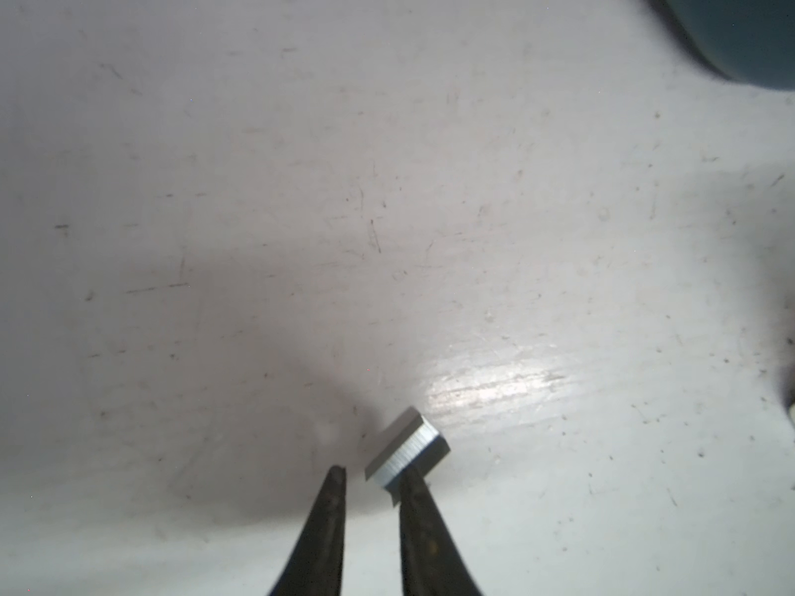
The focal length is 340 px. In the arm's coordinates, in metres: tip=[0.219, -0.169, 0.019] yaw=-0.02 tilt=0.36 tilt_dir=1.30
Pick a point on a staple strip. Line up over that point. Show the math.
Staple strip: at (406, 445)
Spot straight below the gripper: (364, 455)
Gap right in the picture ≈ 0.013 m
Gap up in the picture ≈ 0.004 m
Picture right, in the arm's axes = (cos(yaw), sin(yaw)) = (cos(-0.02), sin(-0.02)) = (1.000, -0.020)
Picture up, in the arm's axes = (-sin(yaw), cos(yaw)) = (0.020, 1.000)
Move = gap right · picture right + gap up · picture up = 0.013 · (1.000, -0.020) + 0.004 · (0.020, 1.000) = (0.013, 0.004) m
Goal = tip + move = (0.219, -0.169) + (0.013, 0.004) = (0.232, -0.165) m
Length of the move = √(0.013² + 0.004²) = 0.014 m
Already lined up (within 0.02 m)? 0.014 < 0.02, so yes
